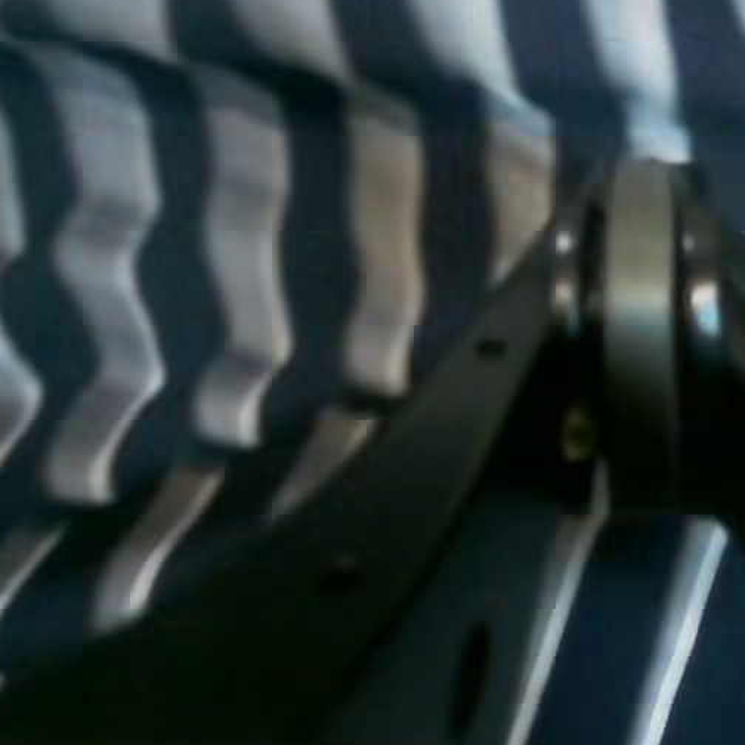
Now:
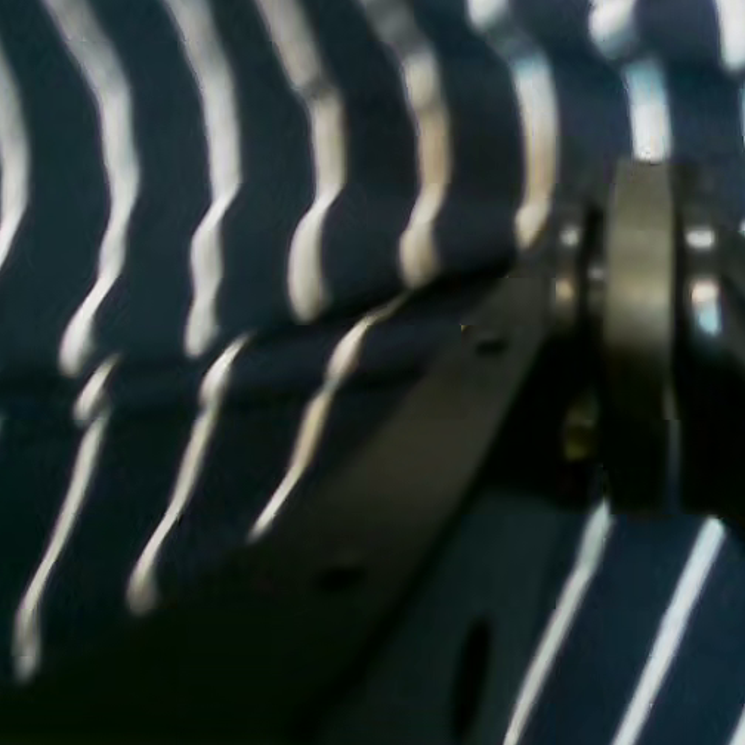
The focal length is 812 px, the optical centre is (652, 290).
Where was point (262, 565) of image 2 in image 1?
on the gripper
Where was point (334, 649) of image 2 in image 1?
on the gripper
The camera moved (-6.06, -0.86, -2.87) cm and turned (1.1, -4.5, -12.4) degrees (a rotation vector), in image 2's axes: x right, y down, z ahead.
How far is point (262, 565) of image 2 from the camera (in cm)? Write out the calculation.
In image 1: it moves with the camera, so can't triangulate
Estimated depth ≈ 5.7 cm
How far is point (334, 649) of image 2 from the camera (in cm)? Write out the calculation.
In image 1: it moves with the camera, so can't triangulate
Estimated depth ≈ 5.0 cm
